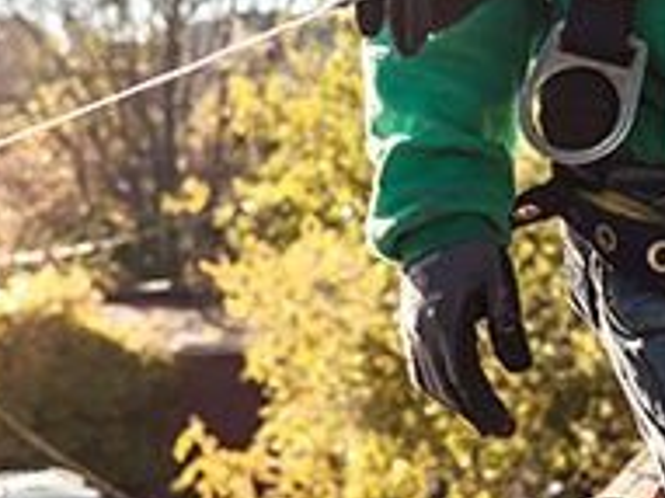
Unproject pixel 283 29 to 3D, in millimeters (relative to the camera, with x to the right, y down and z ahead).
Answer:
(-44, -200, 2440)

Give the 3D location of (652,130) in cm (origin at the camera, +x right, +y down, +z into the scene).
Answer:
(25, -9, 207)

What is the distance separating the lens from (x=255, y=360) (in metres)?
15.3

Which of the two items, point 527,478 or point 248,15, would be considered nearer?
point 527,478

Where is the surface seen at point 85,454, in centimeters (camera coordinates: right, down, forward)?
(-257, 214, 2771)

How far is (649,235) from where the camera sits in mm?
2030

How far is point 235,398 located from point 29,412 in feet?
12.4

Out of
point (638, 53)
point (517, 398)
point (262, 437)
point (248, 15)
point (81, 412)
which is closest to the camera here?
point (638, 53)

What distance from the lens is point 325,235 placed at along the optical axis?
14.7m

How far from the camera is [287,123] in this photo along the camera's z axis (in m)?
15.4

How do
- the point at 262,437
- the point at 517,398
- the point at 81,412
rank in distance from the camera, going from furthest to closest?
the point at 81,412, the point at 262,437, the point at 517,398

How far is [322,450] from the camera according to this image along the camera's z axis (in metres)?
15.3

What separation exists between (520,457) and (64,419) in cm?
1444

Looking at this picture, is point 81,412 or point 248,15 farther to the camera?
point 248,15

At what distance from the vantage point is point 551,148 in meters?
2.06

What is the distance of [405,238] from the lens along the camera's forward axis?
2221 millimetres

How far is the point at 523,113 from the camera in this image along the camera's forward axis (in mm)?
2115

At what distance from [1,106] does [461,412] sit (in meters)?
38.6

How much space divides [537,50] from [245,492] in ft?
46.3

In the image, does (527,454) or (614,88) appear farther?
(527,454)

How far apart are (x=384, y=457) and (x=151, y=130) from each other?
2256 cm

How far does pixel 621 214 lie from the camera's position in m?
2.06

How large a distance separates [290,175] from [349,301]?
40.4 inches
